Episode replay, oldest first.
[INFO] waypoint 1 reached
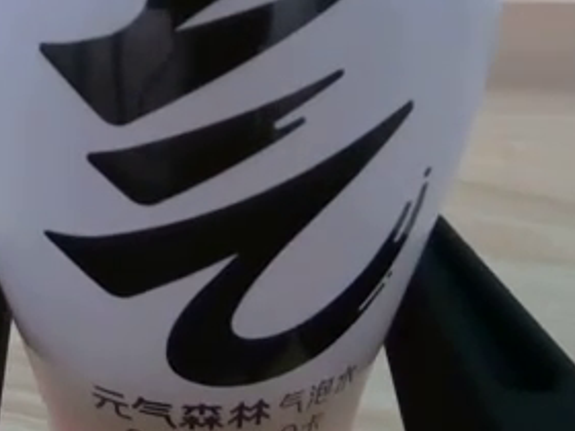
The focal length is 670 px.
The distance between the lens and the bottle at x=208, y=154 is 69 millimeters.
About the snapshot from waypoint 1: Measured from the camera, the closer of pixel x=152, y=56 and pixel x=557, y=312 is pixel x=152, y=56.
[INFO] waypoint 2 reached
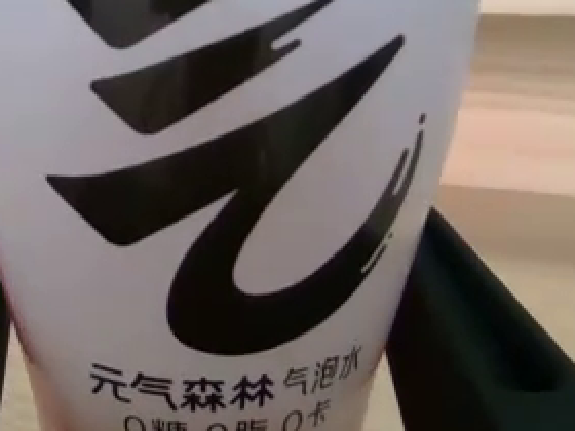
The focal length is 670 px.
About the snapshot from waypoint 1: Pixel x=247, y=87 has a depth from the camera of 66 millimeters.
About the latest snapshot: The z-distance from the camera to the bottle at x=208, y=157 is 71 millimeters.
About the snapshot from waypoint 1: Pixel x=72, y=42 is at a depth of 62 millimeters.
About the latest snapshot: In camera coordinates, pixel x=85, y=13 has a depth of 63 millimeters.
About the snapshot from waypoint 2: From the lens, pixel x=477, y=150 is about 562 millimeters away.
